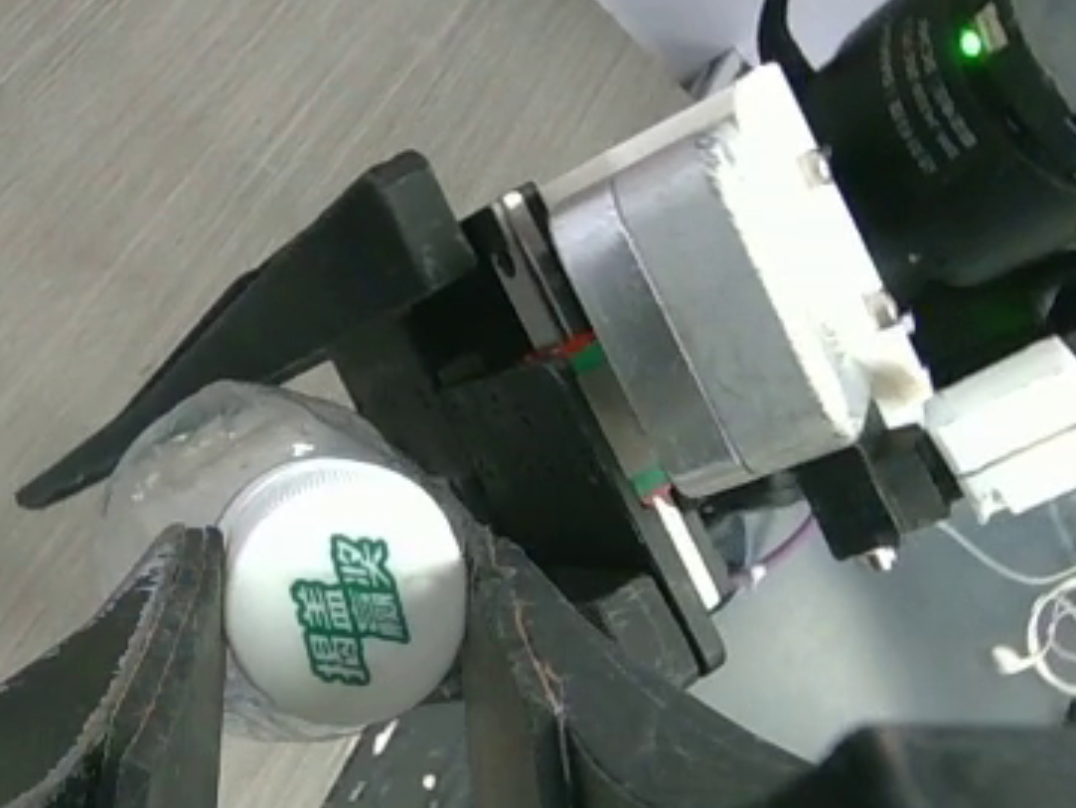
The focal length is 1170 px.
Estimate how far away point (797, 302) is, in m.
0.139
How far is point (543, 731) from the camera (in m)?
0.082
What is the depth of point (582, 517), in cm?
20.4
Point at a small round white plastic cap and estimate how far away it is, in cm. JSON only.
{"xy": [344, 550], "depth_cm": 13.3}
